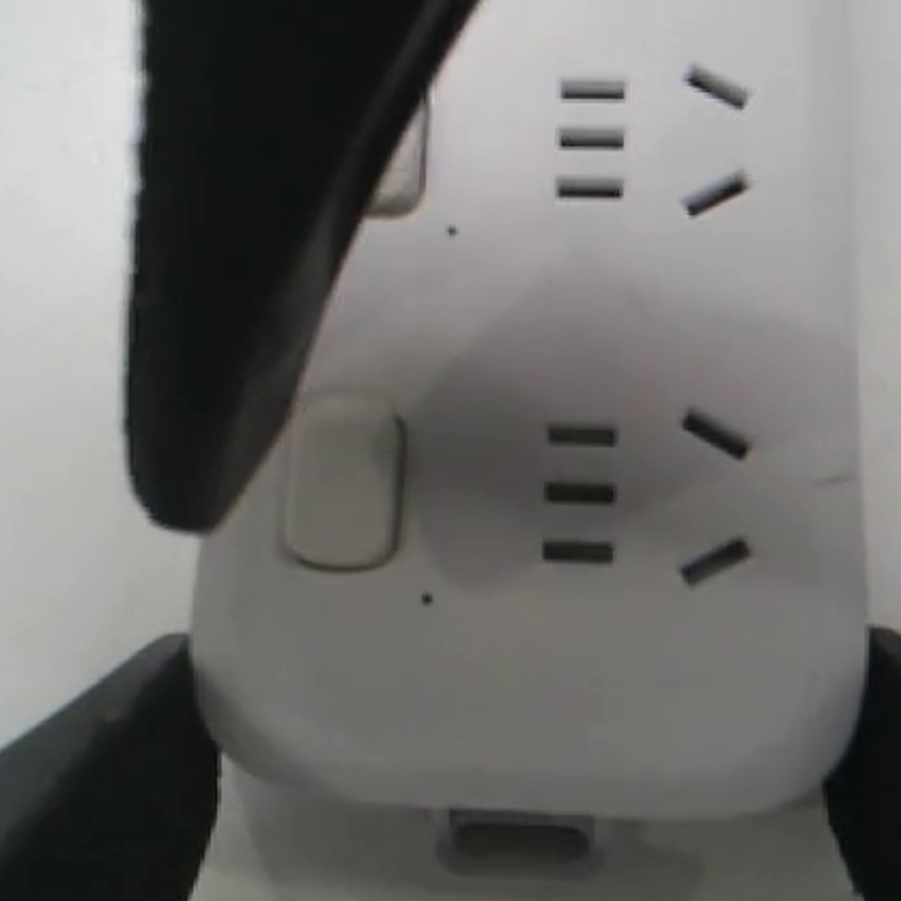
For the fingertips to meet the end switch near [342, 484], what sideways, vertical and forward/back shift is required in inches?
0.7 to the left; 1.3 up; 0.1 back

